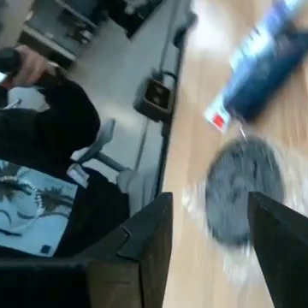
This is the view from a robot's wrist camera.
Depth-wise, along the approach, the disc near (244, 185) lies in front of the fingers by 115 mm.
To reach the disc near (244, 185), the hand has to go right.
